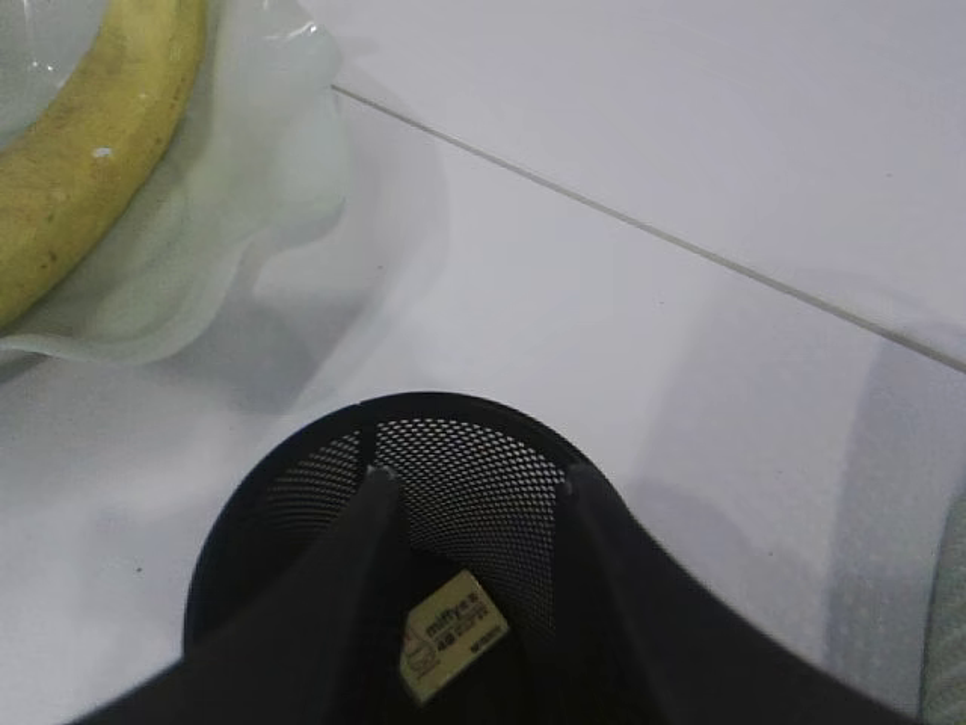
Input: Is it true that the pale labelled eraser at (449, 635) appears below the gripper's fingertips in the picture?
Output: yes
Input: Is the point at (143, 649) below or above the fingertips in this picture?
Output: below
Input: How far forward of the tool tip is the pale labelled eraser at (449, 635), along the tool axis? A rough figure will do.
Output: 6 centimetres
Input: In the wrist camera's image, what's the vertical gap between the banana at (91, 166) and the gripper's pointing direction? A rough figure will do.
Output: 2 centimetres up
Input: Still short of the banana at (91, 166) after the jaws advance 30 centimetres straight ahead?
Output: no
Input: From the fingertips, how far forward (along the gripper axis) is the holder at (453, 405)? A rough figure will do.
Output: 4 centimetres
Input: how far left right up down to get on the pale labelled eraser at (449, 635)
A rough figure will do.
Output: 1 centimetre left; 9 centimetres down
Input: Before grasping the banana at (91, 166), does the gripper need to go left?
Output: yes
